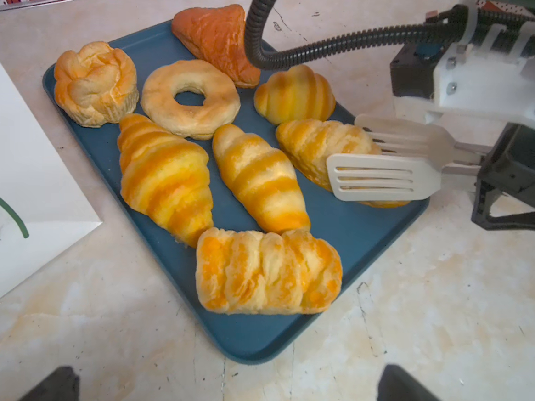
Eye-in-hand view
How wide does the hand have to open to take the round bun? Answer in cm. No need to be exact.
A gripper closing on the round bun needs an opening of about 8 centimetres.
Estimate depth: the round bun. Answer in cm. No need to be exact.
Looking through the camera, the round bun is about 30 centimetres away.
